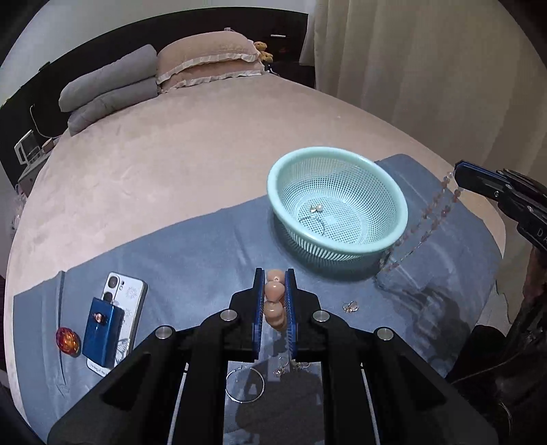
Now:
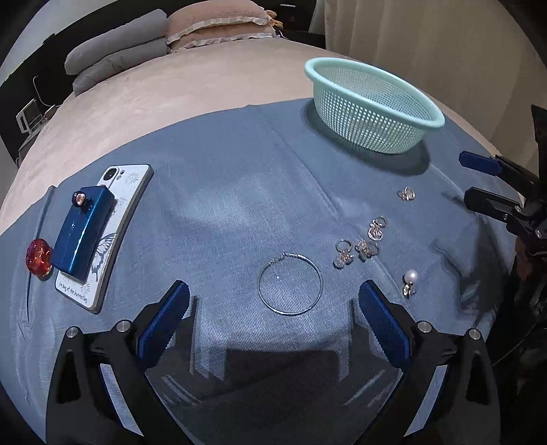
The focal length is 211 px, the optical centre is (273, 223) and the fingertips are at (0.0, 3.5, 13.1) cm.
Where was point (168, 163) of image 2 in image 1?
[156, 272]
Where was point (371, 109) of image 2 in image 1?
[320, 246]
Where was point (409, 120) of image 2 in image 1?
[357, 252]
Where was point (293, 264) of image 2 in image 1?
[246, 373]
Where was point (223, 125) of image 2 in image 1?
[201, 237]
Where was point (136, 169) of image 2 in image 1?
[133, 284]
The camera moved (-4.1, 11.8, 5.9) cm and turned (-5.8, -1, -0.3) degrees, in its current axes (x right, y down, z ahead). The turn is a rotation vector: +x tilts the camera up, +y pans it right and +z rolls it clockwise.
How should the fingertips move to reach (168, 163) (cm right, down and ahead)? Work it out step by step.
In image 1: (156, 272)
Lens distortion: too large to triangulate
Estimated depth ≈ 20.9 cm
Right of the camera ≈ -11.7 cm
Down from the camera ≈ -6.8 cm
From the fingertips = (right, down, depth) - fingertips = (-11.7, -6.8, 20.9) - (0.0, 3.5, 13.1) = (-11.7, -10.3, 7.8) cm
Between the fingers? no
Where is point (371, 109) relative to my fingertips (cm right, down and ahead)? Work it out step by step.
In image 1: (320, 246)
Lens distortion: too large to triangulate
Estimated depth ≈ 17.1 cm
Right of the camera ≈ 9.8 cm
Down from the camera ≈ -11.3 cm
From the fingertips = (right, down, depth) - fingertips = (9.8, -11.3, 17.1) - (0.0, 3.5, 13.1) = (9.8, -14.8, 4.0) cm
Between the fingers? no
